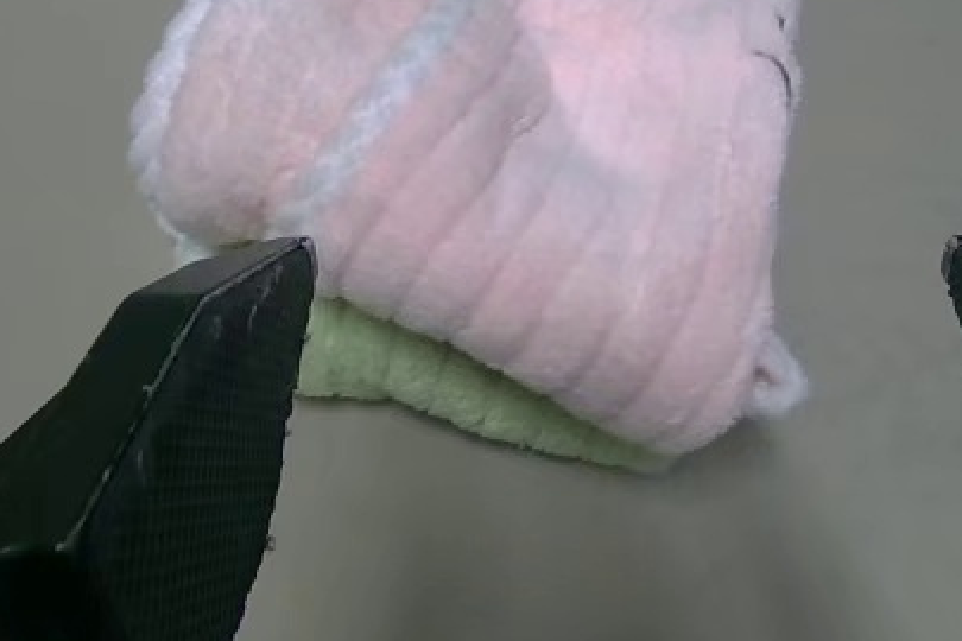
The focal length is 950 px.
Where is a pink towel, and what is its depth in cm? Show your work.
Pixel: (497, 181)
Opposite edges: (134, 113), (778, 192)
Size in pixels = √((778 − 134)² + (192 − 113)²) = 649 px
Physical size ≈ 13.3 cm
Depth = focal length × physical size / size in pixels = 950 × 13.3 / 649 = 19.5 cm
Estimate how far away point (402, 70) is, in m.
0.183
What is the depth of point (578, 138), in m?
0.189
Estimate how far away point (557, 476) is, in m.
0.217
